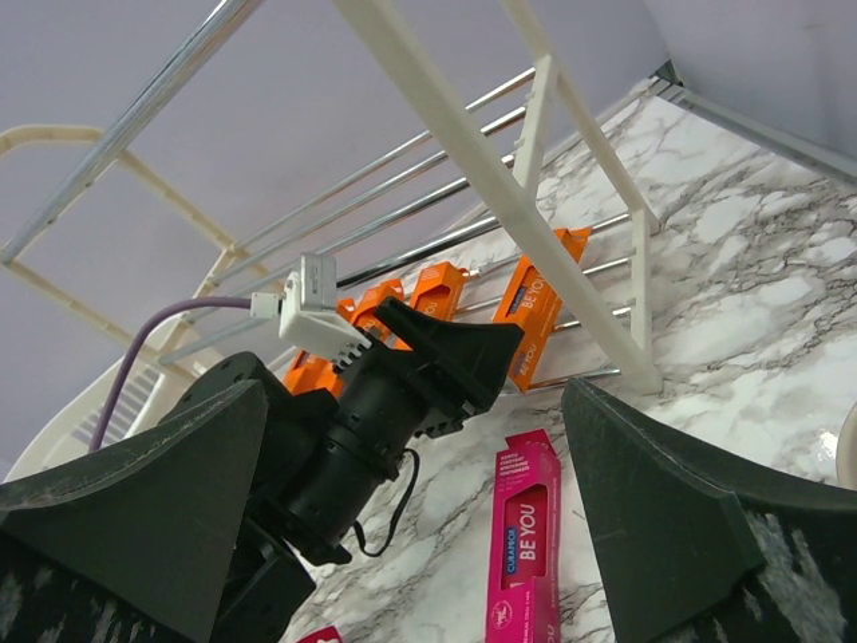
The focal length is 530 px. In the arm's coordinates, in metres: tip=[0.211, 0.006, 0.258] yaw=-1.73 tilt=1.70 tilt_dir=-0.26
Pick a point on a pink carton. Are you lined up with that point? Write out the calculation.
Pink carton: at (528, 476)
Spot straight below the gripper: (704, 642)
Offset right in the picture ~ -0.069 m
Offset up in the picture ~ 0.113 m
Picture right, in the arm's axes = (cos(yaw), sin(yaw)) = (cos(-1.73), sin(-1.73)) = (-0.159, -0.987)
Picture up, in the arm's axes = (-sin(yaw), cos(yaw)) = (0.987, -0.159)
Move = offset right * picture right + offset up * picture up = -0.069 * (-0.159, -0.987) + 0.113 * (0.987, -0.159) = (0.123, 0.050) m
New position = tip + move = (0.211, 0.006) + (0.123, 0.050) = (0.334, 0.056) m
Length of the move = sqrt(0.123**2 + 0.050**2) = 0.133 m
Lined up (within 0.02 m)? 0.133 >= 0.02, so no
